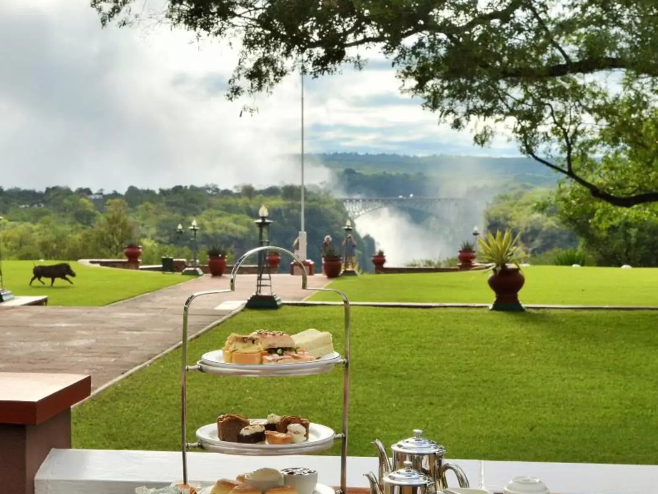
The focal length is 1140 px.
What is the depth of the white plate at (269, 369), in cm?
193.5
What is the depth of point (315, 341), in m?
2.061
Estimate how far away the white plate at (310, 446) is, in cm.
194.5
